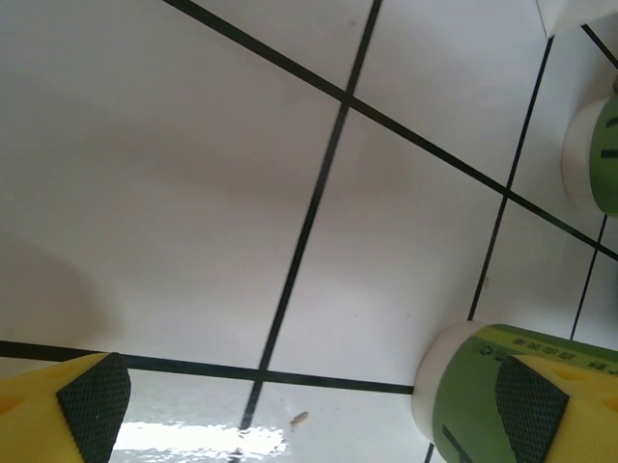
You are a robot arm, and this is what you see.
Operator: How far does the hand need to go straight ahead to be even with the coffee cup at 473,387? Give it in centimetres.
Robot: Something like 3.5 cm.
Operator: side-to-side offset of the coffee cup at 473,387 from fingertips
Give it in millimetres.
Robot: My estimate is 62 mm right.
